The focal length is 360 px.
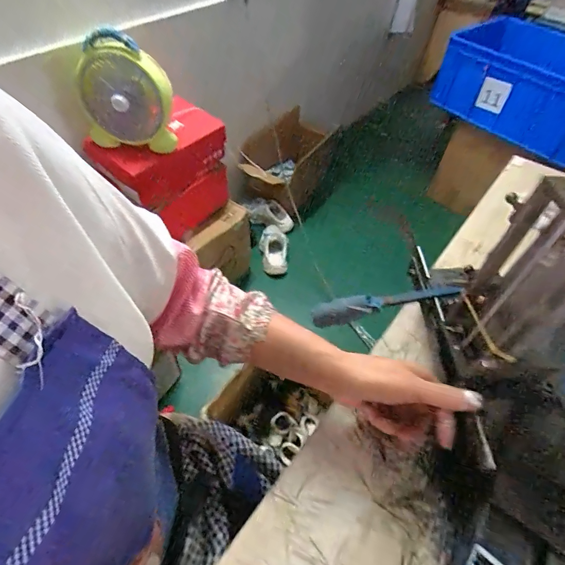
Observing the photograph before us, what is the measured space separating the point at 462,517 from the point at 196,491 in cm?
27.0

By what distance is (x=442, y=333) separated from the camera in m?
0.38

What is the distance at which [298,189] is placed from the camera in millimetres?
1429

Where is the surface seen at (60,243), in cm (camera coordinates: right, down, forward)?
(-12.0, -2.1, 19.6)

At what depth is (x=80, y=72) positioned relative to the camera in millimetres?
828

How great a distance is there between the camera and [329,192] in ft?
4.47

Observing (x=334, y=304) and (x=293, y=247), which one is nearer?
(x=334, y=304)

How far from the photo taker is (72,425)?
18.4cm

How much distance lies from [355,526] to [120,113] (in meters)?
0.95

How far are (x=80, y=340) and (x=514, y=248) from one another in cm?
32.3

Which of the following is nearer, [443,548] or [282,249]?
[443,548]

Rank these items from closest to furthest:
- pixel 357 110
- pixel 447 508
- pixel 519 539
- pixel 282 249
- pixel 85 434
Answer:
pixel 85 434 < pixel 519 539 < pixel 447 508 < pixel 357 110 < pixel 282 249

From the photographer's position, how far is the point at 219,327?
1.234 feet

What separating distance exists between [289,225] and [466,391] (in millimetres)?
1272

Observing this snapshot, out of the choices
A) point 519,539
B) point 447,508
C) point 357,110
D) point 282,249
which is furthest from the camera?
point 282,249

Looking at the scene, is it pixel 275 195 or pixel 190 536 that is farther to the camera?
pixel 275 195

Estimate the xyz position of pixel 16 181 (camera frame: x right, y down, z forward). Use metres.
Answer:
(-0.128, -0.049, 0.176)

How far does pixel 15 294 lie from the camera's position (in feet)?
0.55

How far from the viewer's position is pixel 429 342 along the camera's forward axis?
0.47 m

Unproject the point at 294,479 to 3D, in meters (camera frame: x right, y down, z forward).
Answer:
(0.012, 0.199, 0.368)

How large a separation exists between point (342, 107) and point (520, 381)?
2.983 ft

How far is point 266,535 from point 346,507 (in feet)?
0.26

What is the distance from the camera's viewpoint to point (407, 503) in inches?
14.02
